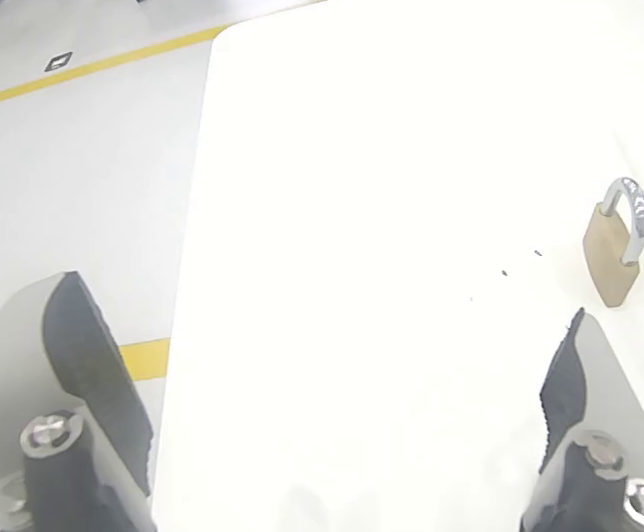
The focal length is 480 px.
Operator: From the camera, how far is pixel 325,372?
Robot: 26.7cm
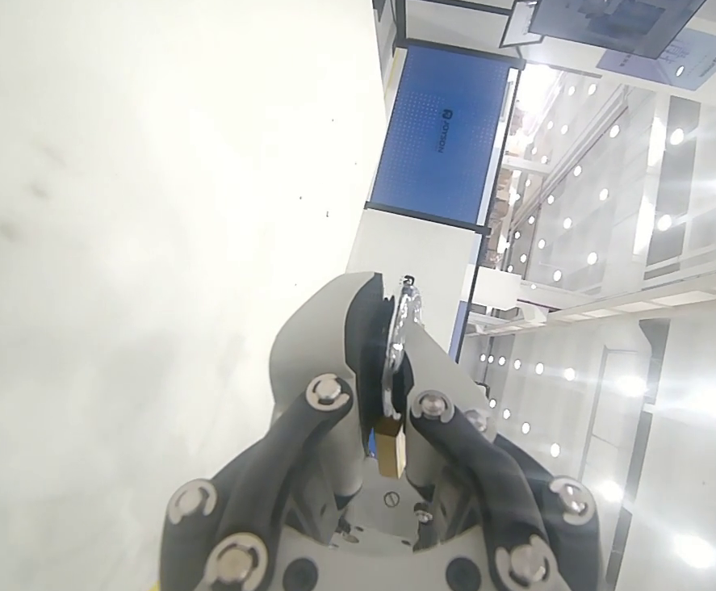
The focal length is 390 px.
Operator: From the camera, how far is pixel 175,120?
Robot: 19.7cm
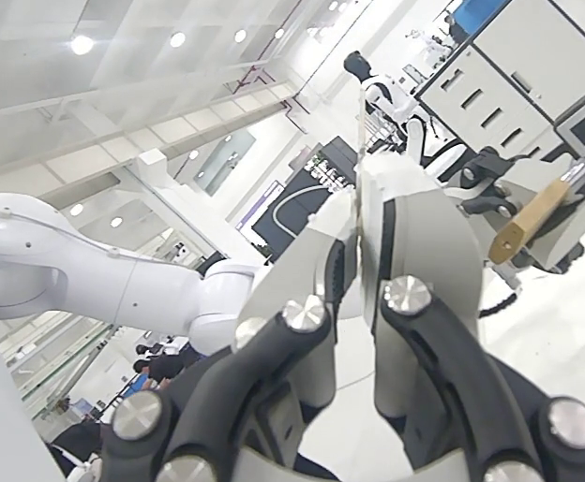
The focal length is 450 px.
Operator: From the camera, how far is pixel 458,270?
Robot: 9.5cm
